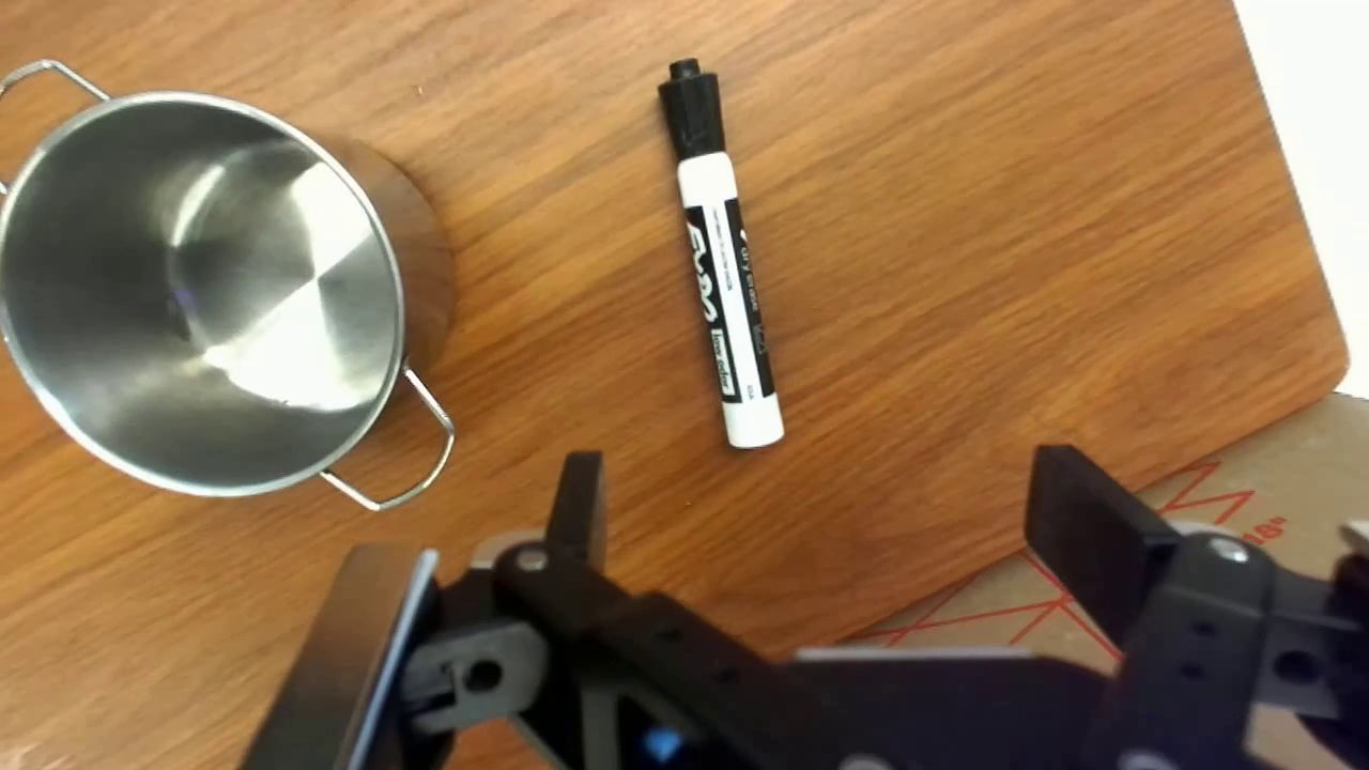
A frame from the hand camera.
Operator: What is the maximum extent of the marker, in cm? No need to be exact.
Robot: 12
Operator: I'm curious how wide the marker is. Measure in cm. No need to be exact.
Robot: 2
